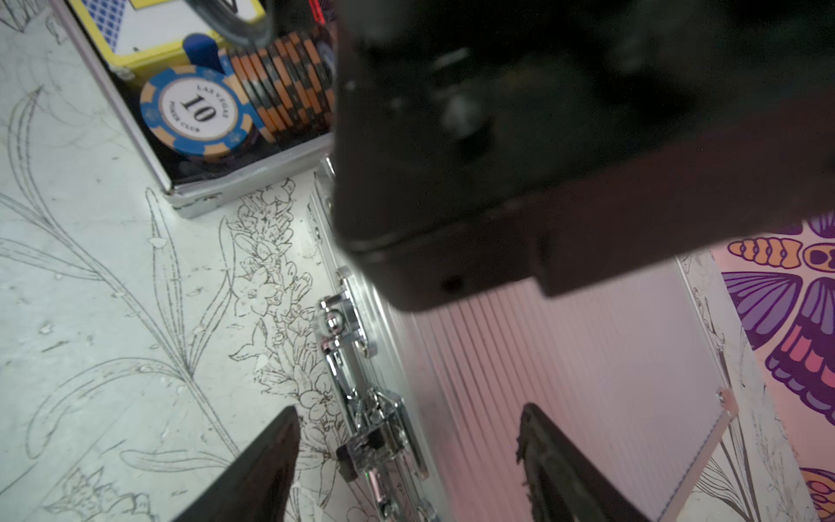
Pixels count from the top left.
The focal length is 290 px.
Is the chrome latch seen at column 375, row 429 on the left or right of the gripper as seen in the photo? left
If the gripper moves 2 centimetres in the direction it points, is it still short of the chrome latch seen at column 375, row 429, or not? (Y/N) N
